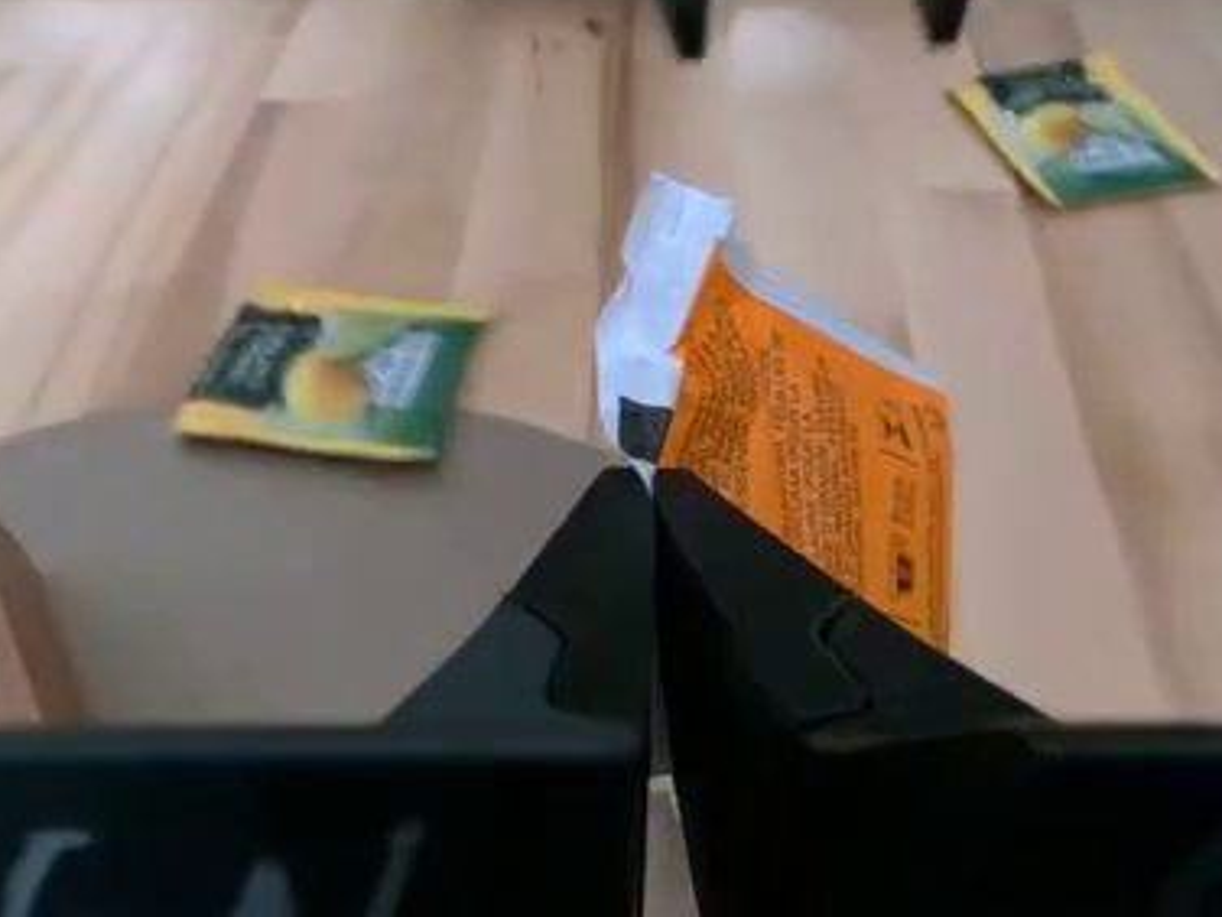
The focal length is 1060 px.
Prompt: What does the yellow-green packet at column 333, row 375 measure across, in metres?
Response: To grasp the yellow-green packet at column 333, row 375, the gripper must open about 0.075 metres.

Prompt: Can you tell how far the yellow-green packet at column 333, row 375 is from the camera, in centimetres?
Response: The distance between the lens and the yellow-green packet at column 333, row 375 is 29.9 centimetres.

